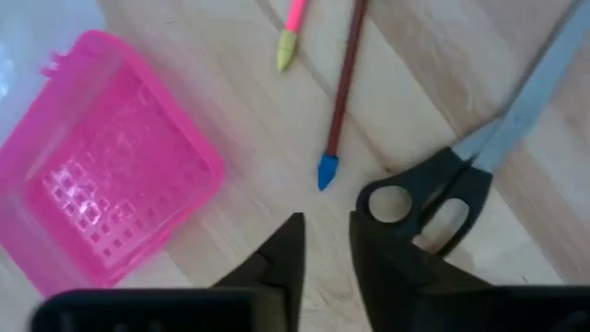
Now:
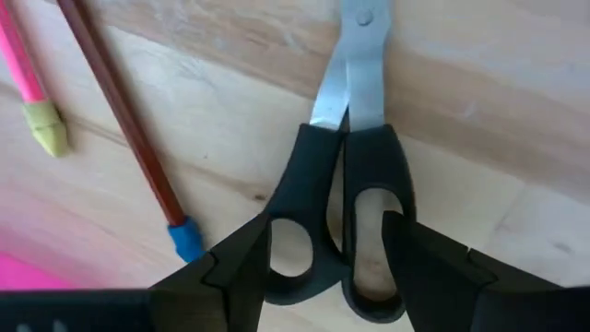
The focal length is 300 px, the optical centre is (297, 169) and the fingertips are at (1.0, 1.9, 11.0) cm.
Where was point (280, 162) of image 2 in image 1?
[413, 158]
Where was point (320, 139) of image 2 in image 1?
[451, 160]
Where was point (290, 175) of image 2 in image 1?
[418, 170]
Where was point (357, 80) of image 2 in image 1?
[492, 145]
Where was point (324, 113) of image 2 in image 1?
[464, 149]
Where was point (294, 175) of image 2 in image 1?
[420, 171]
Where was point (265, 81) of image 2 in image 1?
[441, 113]
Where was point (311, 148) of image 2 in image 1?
[444, 162]
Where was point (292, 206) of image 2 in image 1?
[411, 186]
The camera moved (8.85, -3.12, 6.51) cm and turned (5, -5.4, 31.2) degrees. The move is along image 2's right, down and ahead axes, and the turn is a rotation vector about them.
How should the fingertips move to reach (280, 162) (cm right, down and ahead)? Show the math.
Same point in image 1: (413, 158)
Lens distortion: small
Without the rotation = (413, 158) rotated by (-5, 5.4, -31.2) degrees = (428, 115)
Shift in x = 428 − 280 = 148 px
Pixels from centre = 428 − 297 = 131 px
Depth = (focal length × move right − pixels from centre × move ahead) ÷ shift = (300 × 8.85 − 131 × 6.51) ÷ 148 = (2655 − 852.81) ÷ 148 = 1802.19 ÷ 148 = 12.2 cm
Right of the camera = (x − centre x) × depth ÷ focal length = (280 − 297) × 12.2 ÷ 300 = -0.7 cm
Down from the camera = (y − centre y) × depth ÷ focal length = (162 − 169) × 12.2 ÷ 300 = -0.3 cm
Offset = (right, down, depth) − fingertips = (-0.7, -0.3, 12.2) − (1.0, 1.9, 11.0) = (-1.7, -2.2, 1.2) cm
Between the fingers? no
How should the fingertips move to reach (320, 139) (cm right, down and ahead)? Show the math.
Same point in image 1: (451, 160)
Lens distortion: small
Without the rotation = (451, 160) rotated by (-5, 5.4, -31.2) degrees = (464, 96)
Shift in x = 464 − 320 = 144 px
Pixels from centre = 464 − 297 = 167 px
Depth = (focal length × move right − pixels from centre × move ahead) ÷ shift = (300 × 8.85 − 167 × 6.51) ÷ 144 = (2655 − 1087.17) ÷ 144 = 1567.83 ÷ 144 = 10.9 cm
Right of the camera = (x − centre x) × depth ÷ focal length = (320 − 297) × 10.9 ÷ 300 = 0.8 cm
Down from the camera = (y − centre y) × depth ÷ focal length = (139 − 169) × 10.9 ÷ 300 = -1.1 cm
Offset = (right, down, depth) − fingertips = (0.8, -1.1, 10.9) − (1.0, 1.9, 11.0) = (-0.2, -3.0, -0.1) cm
Between the fingers? no
